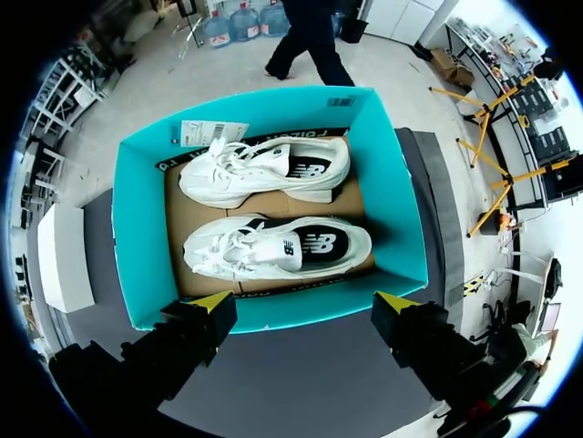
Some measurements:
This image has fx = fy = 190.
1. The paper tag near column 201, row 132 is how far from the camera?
0.245 m
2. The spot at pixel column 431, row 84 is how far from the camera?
1.369 m
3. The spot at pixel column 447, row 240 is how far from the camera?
0.375 m
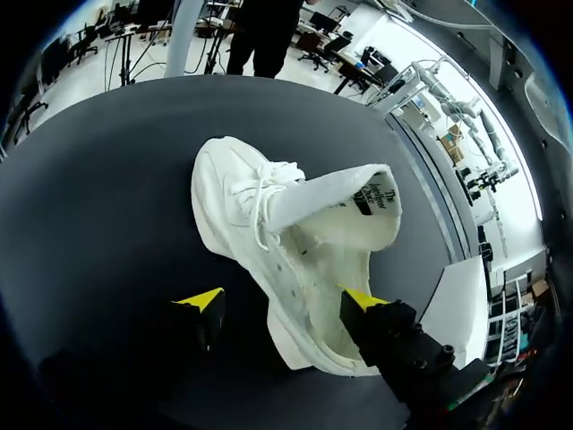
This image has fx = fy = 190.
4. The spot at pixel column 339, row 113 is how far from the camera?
0.461 m
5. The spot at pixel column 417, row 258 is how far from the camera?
0.363 m
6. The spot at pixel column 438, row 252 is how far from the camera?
0.439 m
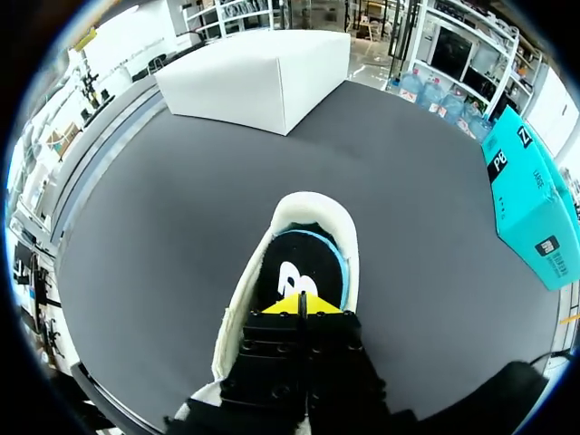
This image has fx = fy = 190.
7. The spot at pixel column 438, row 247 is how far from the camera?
0.201 m
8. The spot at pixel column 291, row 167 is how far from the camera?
0.256 m
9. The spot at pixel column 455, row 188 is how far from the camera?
0.242 m
